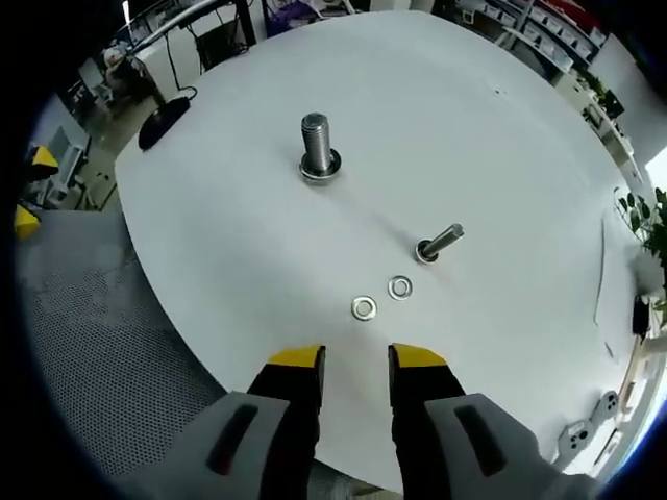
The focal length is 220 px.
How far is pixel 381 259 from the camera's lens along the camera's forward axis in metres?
0.174

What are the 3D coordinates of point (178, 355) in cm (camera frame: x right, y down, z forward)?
(-16.7, 10.5, 15.0)

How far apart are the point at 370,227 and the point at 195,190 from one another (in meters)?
0.188

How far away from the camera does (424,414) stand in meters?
0.049

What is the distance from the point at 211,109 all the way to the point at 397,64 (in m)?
0.305

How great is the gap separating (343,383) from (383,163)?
198 mm

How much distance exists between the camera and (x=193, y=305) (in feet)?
0.518

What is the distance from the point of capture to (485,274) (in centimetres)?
17.3

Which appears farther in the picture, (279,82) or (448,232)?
(279,82)

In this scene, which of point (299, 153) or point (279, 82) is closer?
point (299, 153)

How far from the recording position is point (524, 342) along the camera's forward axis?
0.155 meters

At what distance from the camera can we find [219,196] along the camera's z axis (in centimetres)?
18.7

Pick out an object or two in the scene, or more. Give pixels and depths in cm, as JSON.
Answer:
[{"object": "thinner stud", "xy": [440, 243], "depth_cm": 13.7}, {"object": "thick threaded stud", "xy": [318, 145], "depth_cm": 14.8}]

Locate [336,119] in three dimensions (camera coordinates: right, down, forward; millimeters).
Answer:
(-14, -146, 216)

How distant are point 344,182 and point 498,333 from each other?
20.1cm

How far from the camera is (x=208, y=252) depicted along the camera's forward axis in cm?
17.1

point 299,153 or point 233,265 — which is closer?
point 233,265

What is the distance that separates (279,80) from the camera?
0.795 ft
